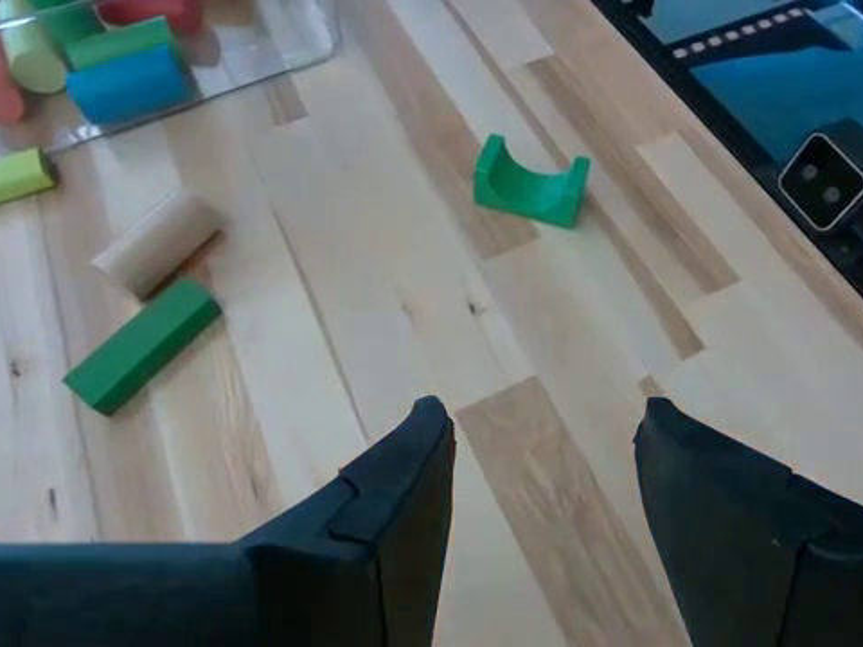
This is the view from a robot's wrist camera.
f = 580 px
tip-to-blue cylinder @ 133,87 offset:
left by 22.6 cm, then up by 7.4 cm, then forward by 28.0 cm
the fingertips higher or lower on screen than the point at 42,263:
lower
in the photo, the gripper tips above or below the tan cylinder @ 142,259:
below
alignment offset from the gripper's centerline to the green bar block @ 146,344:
left by 17.8 cm, then down by 4.8 cm
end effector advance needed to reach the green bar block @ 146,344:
16.5 cm
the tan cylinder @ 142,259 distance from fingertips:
26.8 cm
